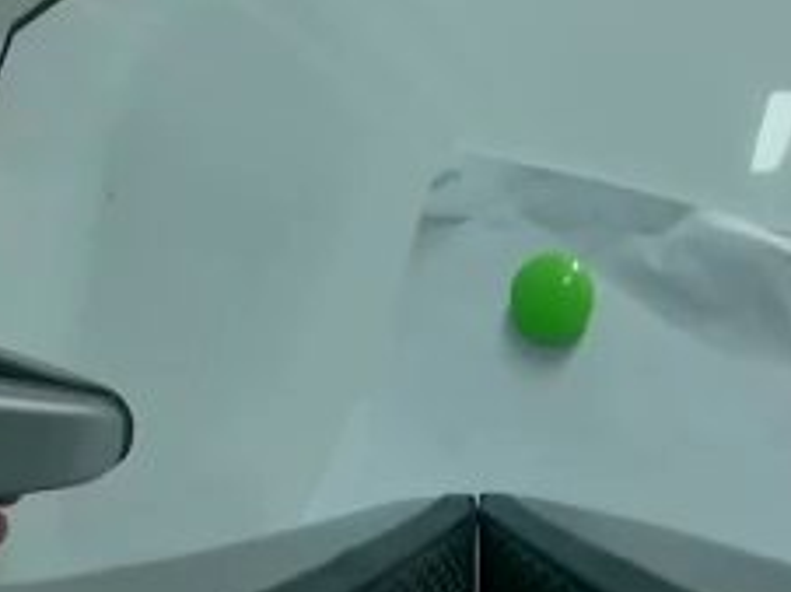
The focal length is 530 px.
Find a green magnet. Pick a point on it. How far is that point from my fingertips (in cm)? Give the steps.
Where the fingertips would meet: at (440, 475), depth ≈ 10.7 cm
Green magnet: at (551, 299), depth ≈ 17.7 cm
Forward = object depth − fingertip depth = 17.7 − 10.7 = 7.0 cm
Right of the fingertips ≈ 3.4 cm
Down from the fingertips ≈ -2.8 cm
Straight-line distance = √(forward² + right² + down²) = √(7.0² + 3.4² + (-2.8)²) = 8.3 cm
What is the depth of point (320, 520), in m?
0.197
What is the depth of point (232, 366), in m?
0.234
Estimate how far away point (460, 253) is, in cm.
20.3
